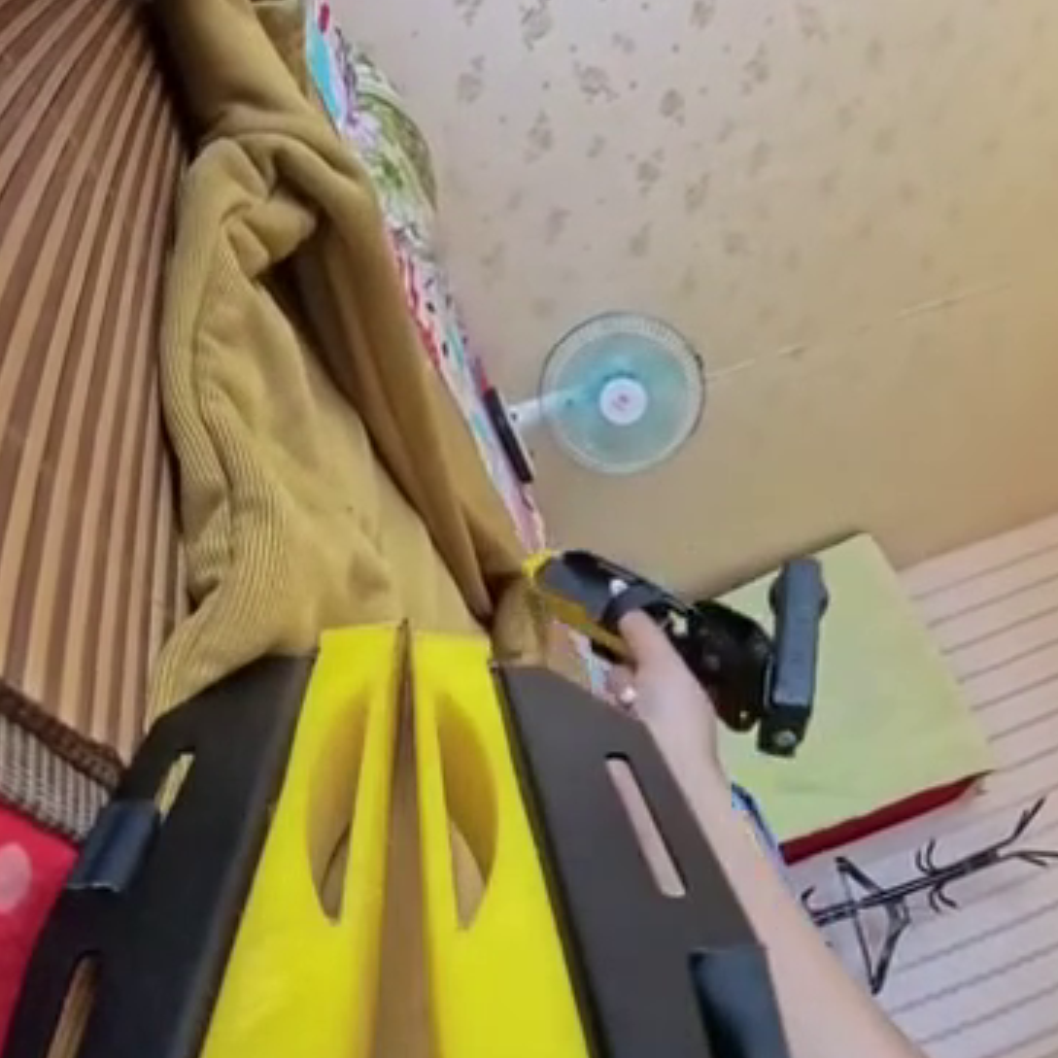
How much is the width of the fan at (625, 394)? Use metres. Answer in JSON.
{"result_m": 0.39}
